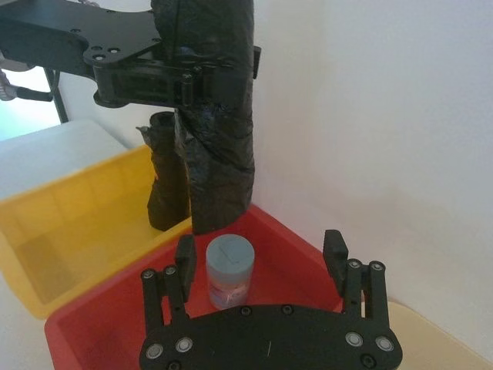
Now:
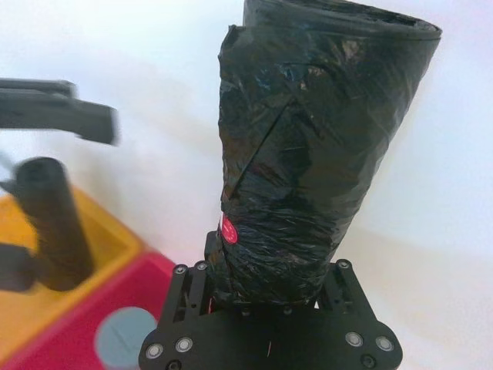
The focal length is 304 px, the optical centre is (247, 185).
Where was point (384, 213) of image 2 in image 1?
[477, 121]
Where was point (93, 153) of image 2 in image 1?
hidden
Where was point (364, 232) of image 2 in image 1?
[456, 143]
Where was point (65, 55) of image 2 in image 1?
hidden
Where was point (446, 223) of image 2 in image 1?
out of view
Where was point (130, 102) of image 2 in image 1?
hidden
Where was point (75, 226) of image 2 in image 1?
[184, 170]
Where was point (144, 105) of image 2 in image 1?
hidden
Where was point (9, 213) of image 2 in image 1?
[127, 165]
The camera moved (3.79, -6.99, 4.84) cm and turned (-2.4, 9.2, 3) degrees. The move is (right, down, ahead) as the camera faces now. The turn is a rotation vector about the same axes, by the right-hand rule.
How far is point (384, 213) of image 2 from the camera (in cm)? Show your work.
Match in image 1: (477, 121)
Lens distortion: small
Without the rotation = (477, 121) rotated by (2.4, -9.2, -3) degrees = (406, 105)
Disparity in y = 105 − 213 = -108 px
Pixels from centre = 105 − 185 = -80 px
Depth = (focal length × move down − pixels from centre × move ahead) / disparity = (304 × (-6.99) − (-80) × 4.84) / (-108) = (-2124.96 − (-387.2)) / (-108) = -1737.76 / (-108) = 16.1 cm
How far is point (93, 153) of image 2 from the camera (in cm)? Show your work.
Match in image 1: hidden, so can't triangulate
Depth by eye ≈ 34.0 cm
